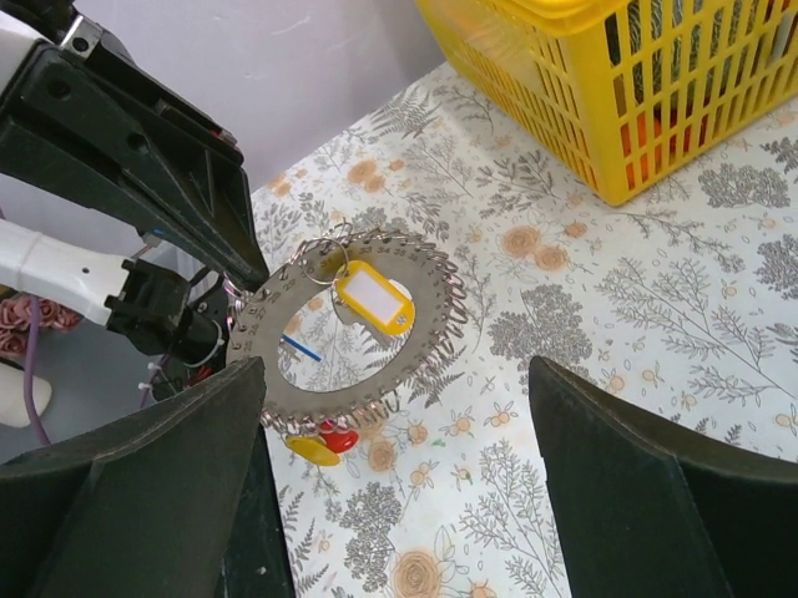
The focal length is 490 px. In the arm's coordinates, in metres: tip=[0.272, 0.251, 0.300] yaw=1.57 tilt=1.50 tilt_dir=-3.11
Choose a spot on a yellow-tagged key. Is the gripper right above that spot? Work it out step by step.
Yellow-tagged key: at (364, 289)
Going straight down, the gripper lands at: (557, 535)
Offset right in the image ≈ -0.034 m
Offset up in the image ≈ 0.067 m
Image right, in the arm's axes = (cos(yaw), sin(yaw)) = (cos(1.57), sin(1.57)) = (0.001, 1.000)
Image up, in the arm's axes = (-sin(yaw), cos(yaw)) = (-1.000, 0.001)
Move = offset right × image right + offset up × image up = -0.034 × (0.001, 1.000) + 0.067 × (-1.000, 0.001) = (-0.067, -0.034) m
Target = tip + move = (0.272, 0.251) + (-0.067, -0.034) = (0.205, 0.217) m
Length of the move = √((-0.067)² + (-0.034)²) = 0.075 m
Lined up (within 0.02 m)? 0.075 ≥ 0.02, so no
